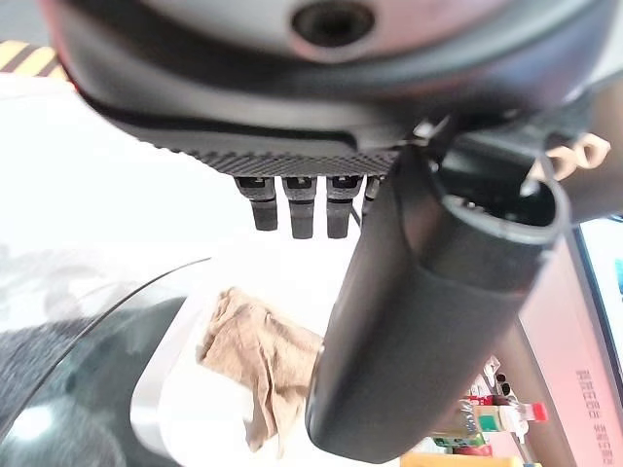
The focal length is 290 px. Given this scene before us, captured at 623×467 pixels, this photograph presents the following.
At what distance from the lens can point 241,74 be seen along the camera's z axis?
50 mm

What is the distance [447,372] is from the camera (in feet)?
0.225

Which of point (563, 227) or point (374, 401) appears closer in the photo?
point (563, 227)

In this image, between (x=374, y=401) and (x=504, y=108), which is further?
(x=374, y=401)

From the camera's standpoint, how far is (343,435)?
87 mm

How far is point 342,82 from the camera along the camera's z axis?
0.051m

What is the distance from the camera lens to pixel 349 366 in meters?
0.079

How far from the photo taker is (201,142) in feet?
0.209

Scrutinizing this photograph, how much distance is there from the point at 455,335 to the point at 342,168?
5.4cm

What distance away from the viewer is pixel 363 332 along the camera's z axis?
73 mm

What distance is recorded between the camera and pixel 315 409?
3.67 inches

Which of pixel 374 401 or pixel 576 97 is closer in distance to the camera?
pixel 576 97

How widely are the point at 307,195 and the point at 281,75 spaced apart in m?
0.093

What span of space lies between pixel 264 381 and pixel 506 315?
0.303 meters

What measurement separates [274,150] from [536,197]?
56mm

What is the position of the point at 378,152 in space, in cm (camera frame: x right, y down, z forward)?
(1.2, -2.2, 6.8)

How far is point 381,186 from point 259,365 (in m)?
0.293

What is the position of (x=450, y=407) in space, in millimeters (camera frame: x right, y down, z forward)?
(32, 41, 77)

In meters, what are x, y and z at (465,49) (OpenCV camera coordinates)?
(0.020, -0.029, 0.043)

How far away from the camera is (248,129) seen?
0.200 feet

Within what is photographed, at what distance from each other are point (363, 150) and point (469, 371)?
5.7 centimetres
